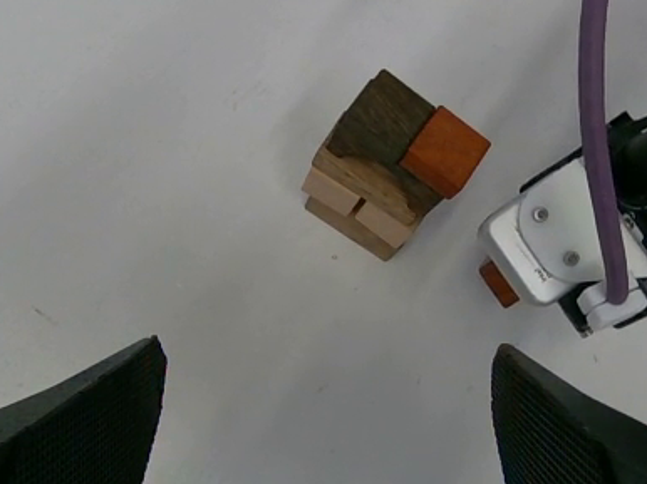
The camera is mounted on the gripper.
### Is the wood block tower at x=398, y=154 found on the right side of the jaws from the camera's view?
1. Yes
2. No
1

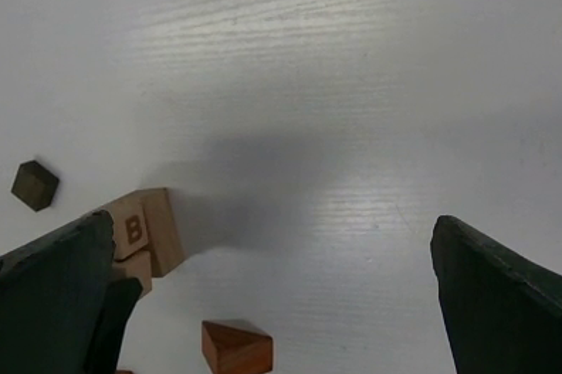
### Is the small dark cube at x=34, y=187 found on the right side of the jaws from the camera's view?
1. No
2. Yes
1

